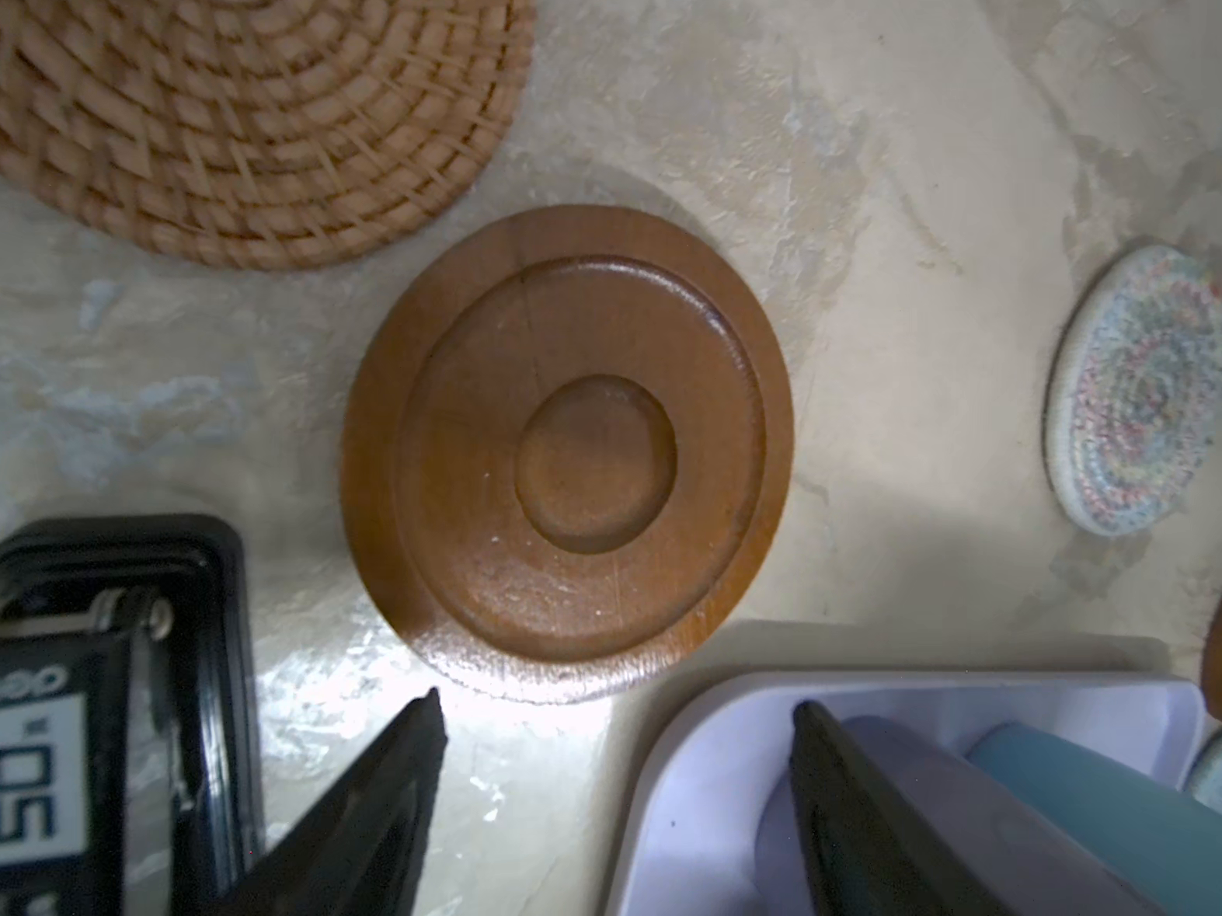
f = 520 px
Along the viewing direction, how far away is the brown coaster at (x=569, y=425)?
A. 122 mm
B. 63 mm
A
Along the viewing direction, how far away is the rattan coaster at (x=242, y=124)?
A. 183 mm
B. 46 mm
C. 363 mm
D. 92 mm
D
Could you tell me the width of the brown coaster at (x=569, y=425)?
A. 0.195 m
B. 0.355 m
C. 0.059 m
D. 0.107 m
D
